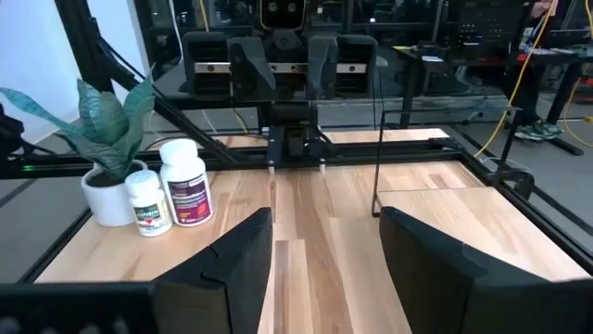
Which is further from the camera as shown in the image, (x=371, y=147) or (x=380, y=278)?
(x=371, y=147)

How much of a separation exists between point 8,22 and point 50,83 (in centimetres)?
43.9

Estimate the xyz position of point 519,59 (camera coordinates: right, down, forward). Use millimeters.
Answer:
(1499, -747, 2048)

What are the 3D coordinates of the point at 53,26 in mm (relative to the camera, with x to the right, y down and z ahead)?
(-1939, -1100, 2306)

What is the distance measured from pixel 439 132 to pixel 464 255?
30.41 inches

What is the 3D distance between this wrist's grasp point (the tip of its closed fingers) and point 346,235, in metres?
0.369

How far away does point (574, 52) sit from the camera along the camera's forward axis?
7.102 feet

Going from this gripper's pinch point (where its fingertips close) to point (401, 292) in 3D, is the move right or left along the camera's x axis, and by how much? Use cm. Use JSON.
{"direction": "right", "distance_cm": 1.9}

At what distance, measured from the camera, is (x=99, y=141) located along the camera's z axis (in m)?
0.435

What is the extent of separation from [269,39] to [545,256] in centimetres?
40.6

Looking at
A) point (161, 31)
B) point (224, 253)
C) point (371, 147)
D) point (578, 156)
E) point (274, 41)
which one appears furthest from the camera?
point (161, 31)

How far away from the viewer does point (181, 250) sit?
17.12 inches

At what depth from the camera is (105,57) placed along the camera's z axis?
51.4 cm

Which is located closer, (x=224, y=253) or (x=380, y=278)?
(x=224, y=253)

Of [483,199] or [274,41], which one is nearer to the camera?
[274,41]

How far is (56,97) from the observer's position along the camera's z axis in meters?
2.384

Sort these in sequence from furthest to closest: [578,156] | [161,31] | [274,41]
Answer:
[161,31] → [578,156] → [274,41]

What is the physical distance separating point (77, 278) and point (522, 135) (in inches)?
128.25

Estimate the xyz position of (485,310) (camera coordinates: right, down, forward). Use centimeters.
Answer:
(3.3, 2.6, 5.4)

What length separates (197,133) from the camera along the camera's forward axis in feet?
1.965

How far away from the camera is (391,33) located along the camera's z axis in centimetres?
330.7

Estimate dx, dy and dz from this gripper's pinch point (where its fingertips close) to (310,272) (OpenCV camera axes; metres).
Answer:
(0.001, 0.121, 0.291)

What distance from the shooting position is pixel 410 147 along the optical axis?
0.693 metres

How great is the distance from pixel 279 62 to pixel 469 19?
7.320 ft

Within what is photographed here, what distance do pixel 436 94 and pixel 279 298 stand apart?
3506 mm

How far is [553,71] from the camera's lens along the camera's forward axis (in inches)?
116.32

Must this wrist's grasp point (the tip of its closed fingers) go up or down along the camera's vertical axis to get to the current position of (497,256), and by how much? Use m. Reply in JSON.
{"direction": "down", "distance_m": 0.089}
